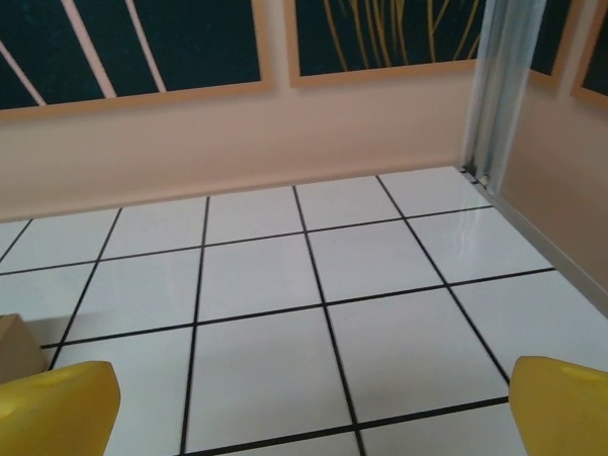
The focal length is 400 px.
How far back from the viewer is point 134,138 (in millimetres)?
456

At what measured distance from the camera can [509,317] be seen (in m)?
0.29

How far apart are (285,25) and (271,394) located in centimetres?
35.7

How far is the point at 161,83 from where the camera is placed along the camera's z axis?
0.43m

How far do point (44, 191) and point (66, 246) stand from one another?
11.7 cm

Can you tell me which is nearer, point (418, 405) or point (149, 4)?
point (418, 405)

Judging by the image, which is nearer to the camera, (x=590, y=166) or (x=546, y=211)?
(x=590, y=166)

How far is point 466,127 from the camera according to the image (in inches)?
20.03

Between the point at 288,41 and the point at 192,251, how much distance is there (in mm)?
242

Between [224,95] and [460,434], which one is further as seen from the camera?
[224,95]

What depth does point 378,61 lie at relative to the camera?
45.0 centimetres

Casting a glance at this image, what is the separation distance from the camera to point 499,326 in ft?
0.93

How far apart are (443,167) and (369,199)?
160 millimetres

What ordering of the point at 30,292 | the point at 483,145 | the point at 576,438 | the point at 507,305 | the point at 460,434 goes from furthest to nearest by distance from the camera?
1. the point at 483,145
2. the point at 30,292
3. the point at 507,305
4. the point at 460,434
5. the point at 576,438

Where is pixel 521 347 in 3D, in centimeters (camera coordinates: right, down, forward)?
(14.6, 8.0, 26.6)

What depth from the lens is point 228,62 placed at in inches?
16.86

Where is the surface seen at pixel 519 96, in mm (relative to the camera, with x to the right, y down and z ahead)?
(243, -148, 450)

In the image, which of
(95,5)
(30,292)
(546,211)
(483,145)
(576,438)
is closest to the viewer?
(576,438)

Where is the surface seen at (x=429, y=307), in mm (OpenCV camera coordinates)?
(95, 60, 301)

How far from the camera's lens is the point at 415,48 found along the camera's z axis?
44.8cm

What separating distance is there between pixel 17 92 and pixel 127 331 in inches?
11.67

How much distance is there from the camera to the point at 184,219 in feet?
1.39

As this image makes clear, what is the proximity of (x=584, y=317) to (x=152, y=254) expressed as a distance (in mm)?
361
